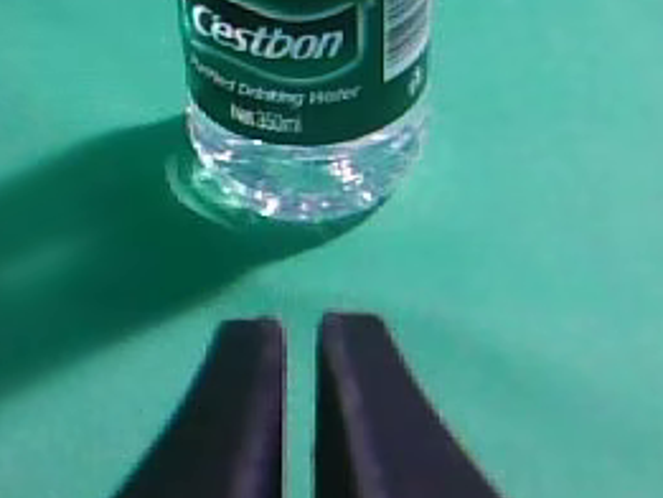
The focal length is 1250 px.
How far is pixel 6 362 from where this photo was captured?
11.00 inches

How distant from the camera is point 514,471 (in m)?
0.259

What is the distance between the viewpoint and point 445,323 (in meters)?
0.284

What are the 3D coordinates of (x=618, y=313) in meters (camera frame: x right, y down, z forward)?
(0.064, 0.014, 0.285)

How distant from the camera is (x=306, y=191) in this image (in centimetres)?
29.2

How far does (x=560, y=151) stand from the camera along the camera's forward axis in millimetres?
322

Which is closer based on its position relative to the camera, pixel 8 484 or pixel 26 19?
pixel 8 484

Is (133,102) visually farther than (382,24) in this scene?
Yes

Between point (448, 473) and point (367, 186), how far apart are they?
8.16 inches

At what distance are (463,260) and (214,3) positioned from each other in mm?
86

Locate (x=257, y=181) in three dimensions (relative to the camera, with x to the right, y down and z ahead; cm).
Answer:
(-1.7, -1.6, 29.3)

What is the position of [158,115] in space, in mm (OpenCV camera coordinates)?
(-47, -36, 335)

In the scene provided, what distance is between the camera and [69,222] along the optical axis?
30.8 centimetres

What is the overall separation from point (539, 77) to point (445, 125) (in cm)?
3.3

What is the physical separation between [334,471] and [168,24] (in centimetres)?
28.5

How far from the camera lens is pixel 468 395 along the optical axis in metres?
0.271

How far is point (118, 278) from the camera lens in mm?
295

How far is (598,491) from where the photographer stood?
0.255m

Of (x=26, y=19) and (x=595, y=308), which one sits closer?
(x=595, y=308)

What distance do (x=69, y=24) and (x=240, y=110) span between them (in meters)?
0.111

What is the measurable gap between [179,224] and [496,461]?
0.097m
